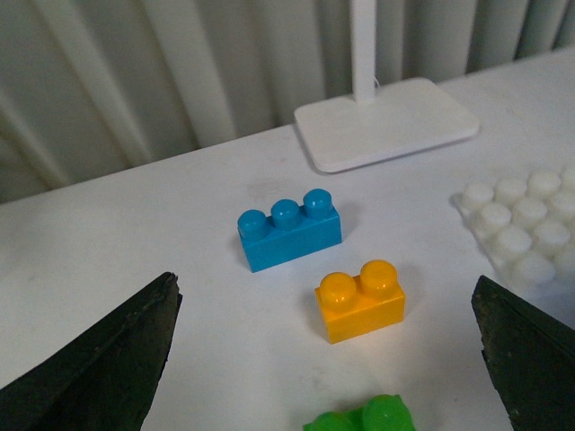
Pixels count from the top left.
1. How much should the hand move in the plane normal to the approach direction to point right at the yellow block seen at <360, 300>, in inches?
Right 1.8 inches, then down 4.7 inches.
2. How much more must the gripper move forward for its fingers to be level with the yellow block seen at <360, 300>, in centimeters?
12.3 centimeters.
